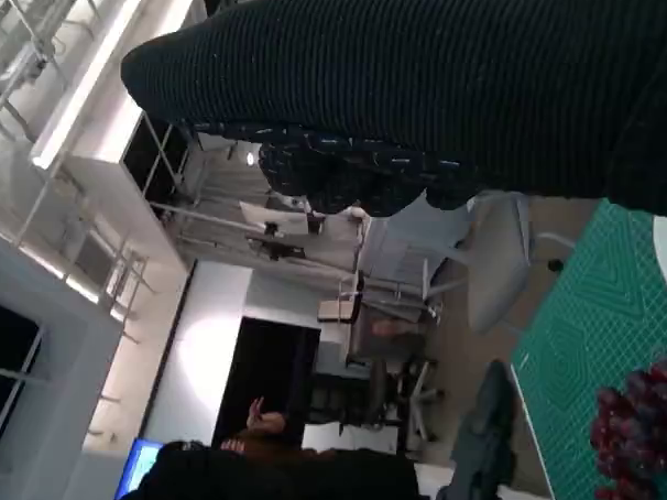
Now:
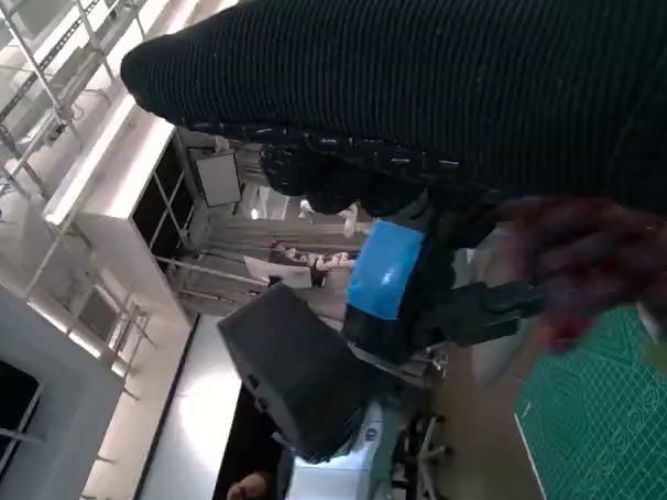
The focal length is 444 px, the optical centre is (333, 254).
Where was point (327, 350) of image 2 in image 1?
moved
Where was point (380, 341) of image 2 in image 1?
moved
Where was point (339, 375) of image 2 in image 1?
moved
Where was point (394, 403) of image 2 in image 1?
moved
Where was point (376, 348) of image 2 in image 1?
moved
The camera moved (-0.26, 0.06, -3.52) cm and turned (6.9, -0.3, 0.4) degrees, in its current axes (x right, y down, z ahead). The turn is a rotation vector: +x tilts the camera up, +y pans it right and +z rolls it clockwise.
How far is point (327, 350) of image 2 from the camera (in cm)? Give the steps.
In image 1: it moved, so can't triangulate
Depth ≈ 16.6 cm
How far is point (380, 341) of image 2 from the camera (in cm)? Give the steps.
In image 1: it moved, so can't triangulate
Depth ≈ 17.9 cm
